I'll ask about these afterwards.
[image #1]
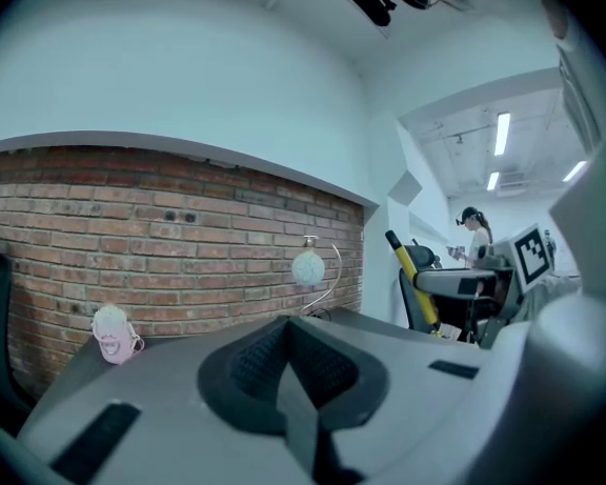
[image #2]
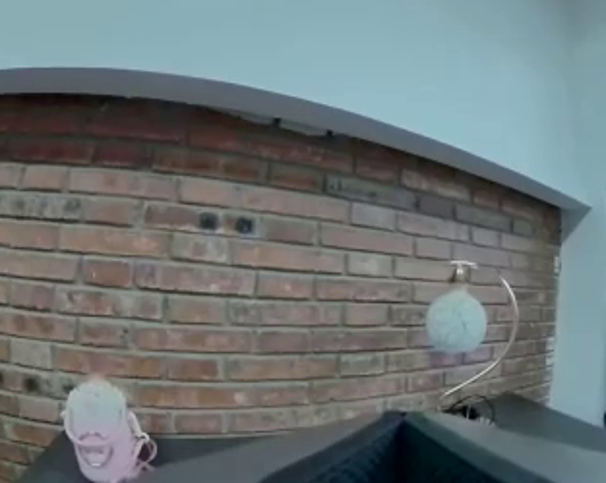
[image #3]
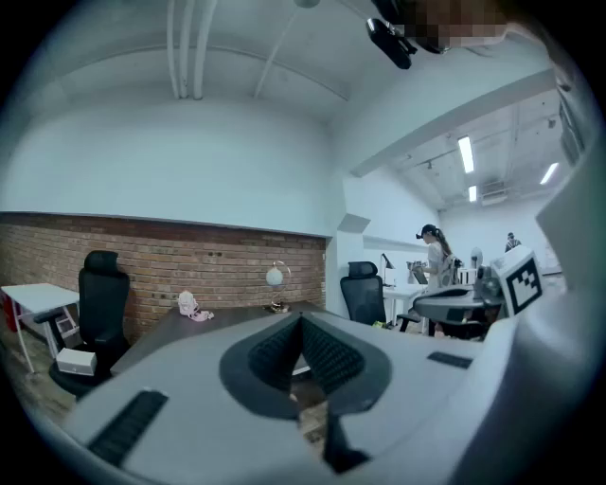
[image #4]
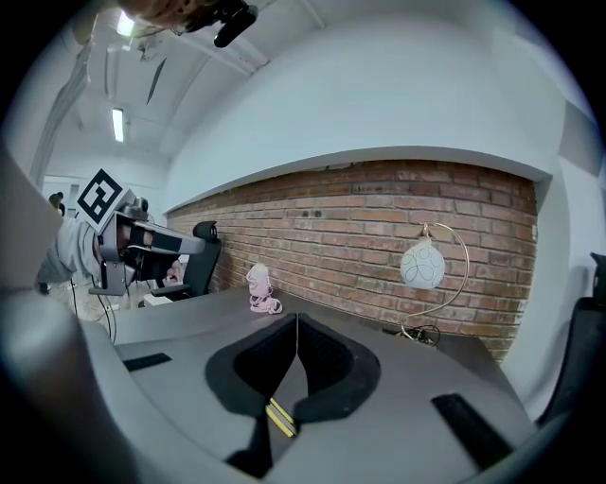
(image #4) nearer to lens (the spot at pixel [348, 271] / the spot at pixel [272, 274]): spot at pixel [348, 271]
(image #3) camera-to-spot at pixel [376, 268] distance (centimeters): 135.3
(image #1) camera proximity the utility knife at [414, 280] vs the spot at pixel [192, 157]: utility knife at [414, 280]
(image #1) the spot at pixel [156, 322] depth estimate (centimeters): 39.5
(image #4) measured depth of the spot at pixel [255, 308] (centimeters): 55.4
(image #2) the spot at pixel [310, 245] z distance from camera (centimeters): 64.3
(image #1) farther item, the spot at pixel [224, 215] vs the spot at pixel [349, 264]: spot at pixel [349, 264]
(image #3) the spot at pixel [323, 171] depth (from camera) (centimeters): 155.7
